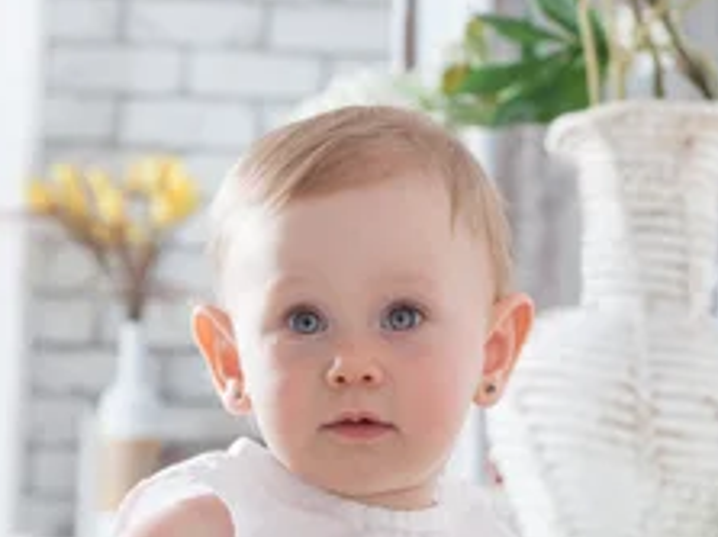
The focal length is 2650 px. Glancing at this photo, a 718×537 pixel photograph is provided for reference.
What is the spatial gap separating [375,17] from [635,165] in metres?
3.14

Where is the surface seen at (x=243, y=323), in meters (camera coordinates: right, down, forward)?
(-0.07, 0.03, 1.59)

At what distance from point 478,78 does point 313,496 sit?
1.46 metres

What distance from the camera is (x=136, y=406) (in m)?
5.31

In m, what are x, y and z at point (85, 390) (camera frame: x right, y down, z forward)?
(-0.58, 0.26, 5.71)

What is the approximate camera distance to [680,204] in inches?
107

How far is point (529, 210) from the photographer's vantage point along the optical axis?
359cm

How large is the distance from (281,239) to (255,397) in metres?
0.10

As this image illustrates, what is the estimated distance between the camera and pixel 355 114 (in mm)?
1631

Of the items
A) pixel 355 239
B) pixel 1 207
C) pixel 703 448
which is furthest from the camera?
pixel 1 207

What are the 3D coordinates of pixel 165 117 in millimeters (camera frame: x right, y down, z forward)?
(-415, -326, 5782)

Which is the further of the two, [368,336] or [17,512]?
[17,512]

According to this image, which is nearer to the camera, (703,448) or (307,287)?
(307,287)

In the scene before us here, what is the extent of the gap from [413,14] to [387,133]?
2.97 m

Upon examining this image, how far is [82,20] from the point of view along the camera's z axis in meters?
5.79

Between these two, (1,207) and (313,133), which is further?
(1,207)

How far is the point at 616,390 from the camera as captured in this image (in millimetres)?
2646

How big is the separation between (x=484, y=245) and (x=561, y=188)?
1.96m

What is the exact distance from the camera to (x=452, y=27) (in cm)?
404

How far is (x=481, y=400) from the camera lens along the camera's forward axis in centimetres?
169

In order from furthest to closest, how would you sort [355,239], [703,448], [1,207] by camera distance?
1. [1,207]
2. [703,448]
3. [355,239]

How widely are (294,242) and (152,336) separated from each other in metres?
4.15

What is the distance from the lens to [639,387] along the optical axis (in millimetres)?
2646
